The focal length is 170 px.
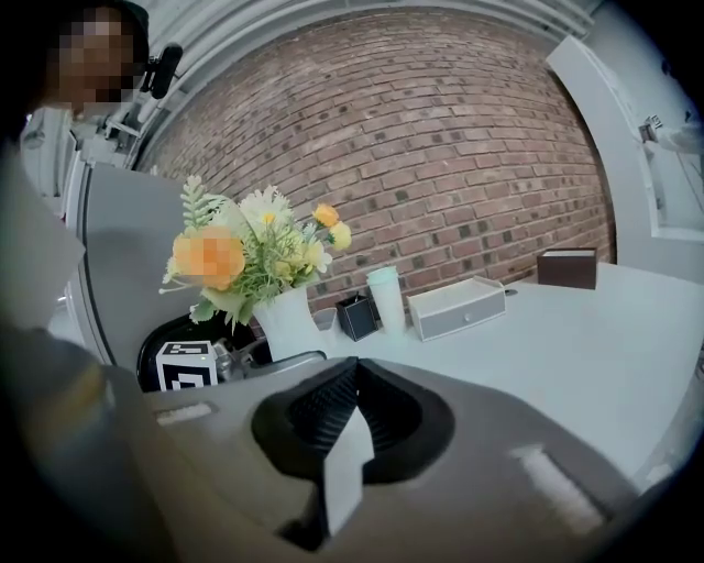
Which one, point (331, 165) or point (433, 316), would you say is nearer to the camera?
point (433, 316)

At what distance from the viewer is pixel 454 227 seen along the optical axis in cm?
51.2

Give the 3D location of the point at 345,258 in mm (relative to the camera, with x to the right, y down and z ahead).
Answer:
(-29, -71, 589)

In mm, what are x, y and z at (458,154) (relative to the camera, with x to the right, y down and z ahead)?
(372, -446, 456)

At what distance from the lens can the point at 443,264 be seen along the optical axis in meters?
0.542

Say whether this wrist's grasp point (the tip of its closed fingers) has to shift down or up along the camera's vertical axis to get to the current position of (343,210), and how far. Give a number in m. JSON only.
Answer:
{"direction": "up", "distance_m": 0.292}

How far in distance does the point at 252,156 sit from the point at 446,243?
0.862 metres

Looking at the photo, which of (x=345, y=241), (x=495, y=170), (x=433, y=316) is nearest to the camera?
(x=345, y=241)

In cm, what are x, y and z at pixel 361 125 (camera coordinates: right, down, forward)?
(2.6, -56.3, 48.4)

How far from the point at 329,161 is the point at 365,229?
0.948 ft

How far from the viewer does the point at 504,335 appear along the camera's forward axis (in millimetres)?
284

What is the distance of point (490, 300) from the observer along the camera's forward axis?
0.348 metres

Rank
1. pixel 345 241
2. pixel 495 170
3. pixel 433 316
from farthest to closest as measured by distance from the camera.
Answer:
pixel 495 170, pixel 433 316, pixel 345 241

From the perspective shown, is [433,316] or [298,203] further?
[298,203]

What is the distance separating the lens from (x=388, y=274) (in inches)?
17.29

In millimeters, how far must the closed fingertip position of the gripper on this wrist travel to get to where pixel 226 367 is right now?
169

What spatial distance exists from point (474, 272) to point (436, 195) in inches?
12.07

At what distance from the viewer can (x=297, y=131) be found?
516 millimetres

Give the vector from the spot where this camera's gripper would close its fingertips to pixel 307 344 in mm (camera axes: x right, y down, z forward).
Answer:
(-50, 27, 83)

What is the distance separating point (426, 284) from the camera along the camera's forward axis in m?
0.564

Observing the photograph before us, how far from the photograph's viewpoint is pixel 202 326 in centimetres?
41.7

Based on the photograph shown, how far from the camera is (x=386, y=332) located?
0.482 metres

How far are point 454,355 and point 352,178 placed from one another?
60.1 centimetres

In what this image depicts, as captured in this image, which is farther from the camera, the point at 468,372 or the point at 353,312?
the point at 353,312

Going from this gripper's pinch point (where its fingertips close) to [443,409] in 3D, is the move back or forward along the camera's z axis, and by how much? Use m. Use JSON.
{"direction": "back", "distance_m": 0.061}

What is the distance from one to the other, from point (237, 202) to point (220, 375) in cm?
73.3

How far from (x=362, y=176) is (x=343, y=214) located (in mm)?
151
